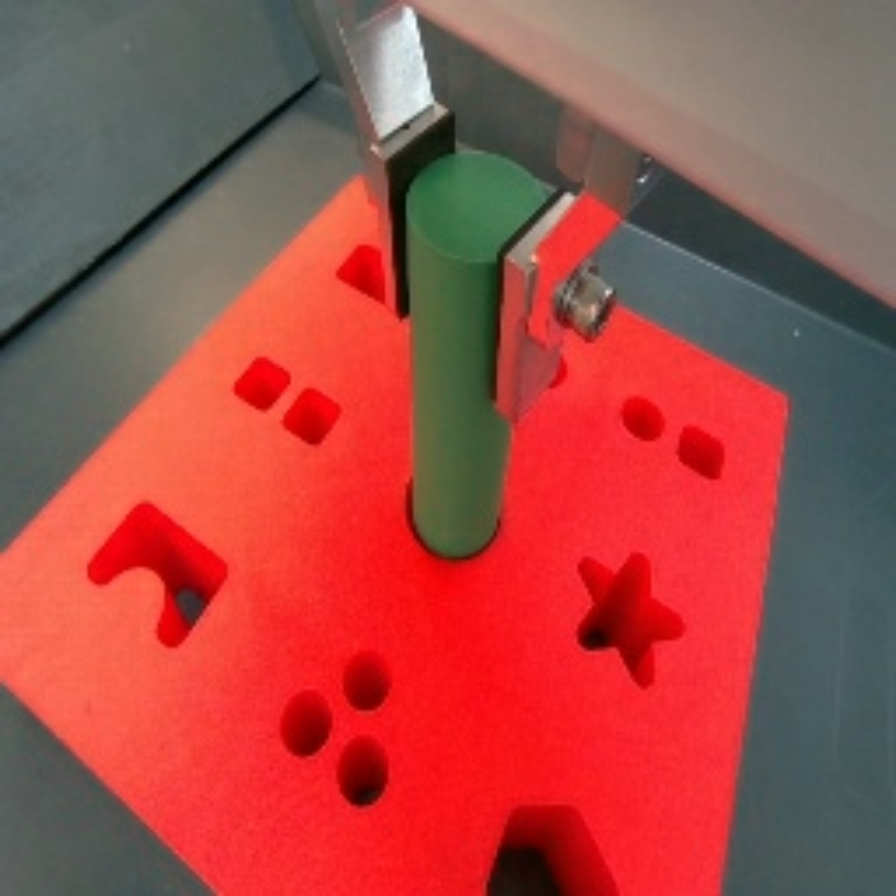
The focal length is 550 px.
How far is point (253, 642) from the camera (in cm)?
16.9
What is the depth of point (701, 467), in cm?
23.1
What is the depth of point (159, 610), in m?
0.17
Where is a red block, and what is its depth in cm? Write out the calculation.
Location: (232, 614)
Edge pixels: (52, 504), (762, 603)
Size in the image = sqrt((762 - 52)^2 + (603 - 504)^2) = 717 px
True size: about 24.7 cm
Depth = focal length * true size / size in the image = 550 * 24.7 / 717 = 18.9 cm
